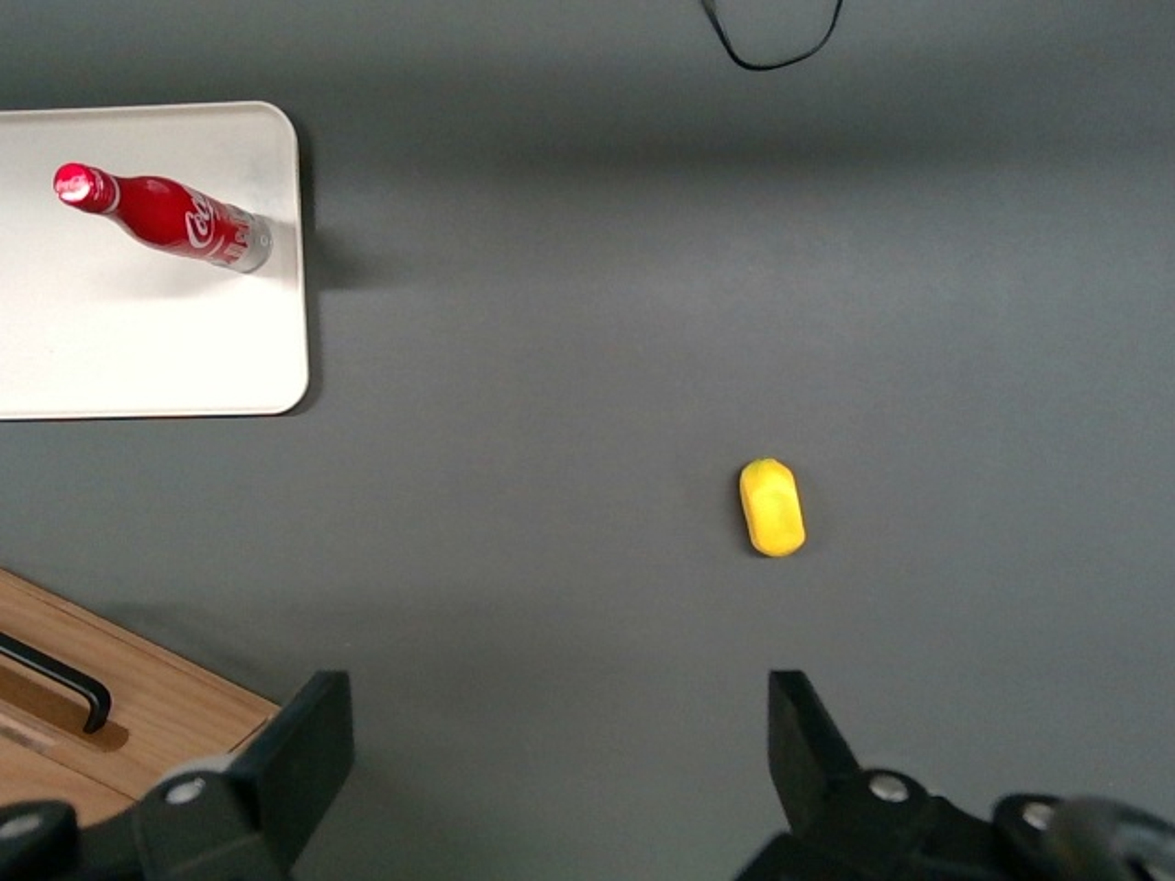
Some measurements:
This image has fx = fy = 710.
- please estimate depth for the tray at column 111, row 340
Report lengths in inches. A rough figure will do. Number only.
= 25
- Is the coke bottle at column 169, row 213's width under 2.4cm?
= no
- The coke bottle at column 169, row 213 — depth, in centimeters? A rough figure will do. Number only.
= 49
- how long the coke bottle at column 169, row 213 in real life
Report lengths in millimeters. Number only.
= 174
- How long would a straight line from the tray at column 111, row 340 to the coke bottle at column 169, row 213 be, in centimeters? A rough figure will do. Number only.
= 20
